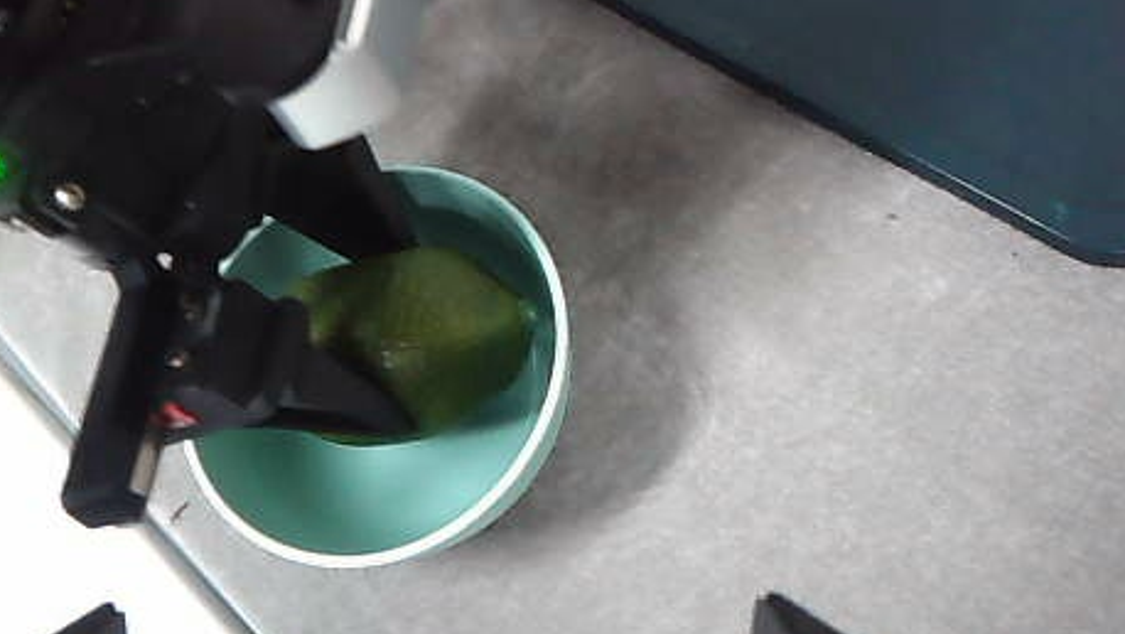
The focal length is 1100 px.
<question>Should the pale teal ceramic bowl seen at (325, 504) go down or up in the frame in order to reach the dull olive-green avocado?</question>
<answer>up</answer>
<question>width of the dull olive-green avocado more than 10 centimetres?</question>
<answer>no</answer>
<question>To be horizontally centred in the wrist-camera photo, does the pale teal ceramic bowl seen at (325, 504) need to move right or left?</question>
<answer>right</answer>
